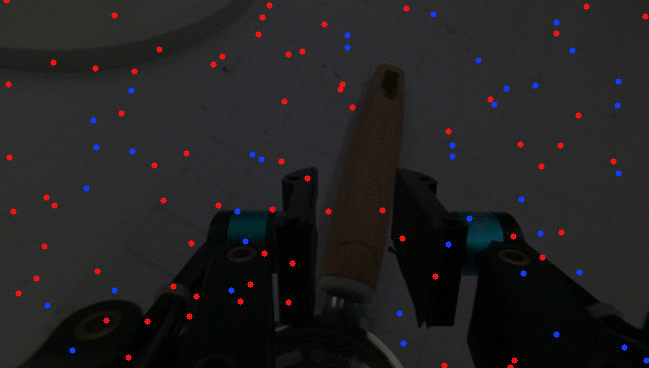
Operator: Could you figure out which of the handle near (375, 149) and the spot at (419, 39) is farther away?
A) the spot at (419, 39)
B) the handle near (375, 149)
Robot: A
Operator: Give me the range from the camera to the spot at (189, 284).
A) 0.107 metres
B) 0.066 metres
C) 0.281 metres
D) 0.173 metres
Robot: B
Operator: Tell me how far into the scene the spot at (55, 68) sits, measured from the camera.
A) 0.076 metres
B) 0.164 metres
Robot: B
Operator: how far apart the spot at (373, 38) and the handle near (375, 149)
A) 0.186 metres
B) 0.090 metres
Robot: B
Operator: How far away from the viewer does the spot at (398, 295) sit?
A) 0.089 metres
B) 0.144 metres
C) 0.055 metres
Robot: B
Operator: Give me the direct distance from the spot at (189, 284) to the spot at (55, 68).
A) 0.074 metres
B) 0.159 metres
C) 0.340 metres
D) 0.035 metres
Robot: B
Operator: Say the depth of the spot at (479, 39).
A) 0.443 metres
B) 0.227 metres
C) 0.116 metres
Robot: B
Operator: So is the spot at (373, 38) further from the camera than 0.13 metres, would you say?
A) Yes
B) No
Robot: A
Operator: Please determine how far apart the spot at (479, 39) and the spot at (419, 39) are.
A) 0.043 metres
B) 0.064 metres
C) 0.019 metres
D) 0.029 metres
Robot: A
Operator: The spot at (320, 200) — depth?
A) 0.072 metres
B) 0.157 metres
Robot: B
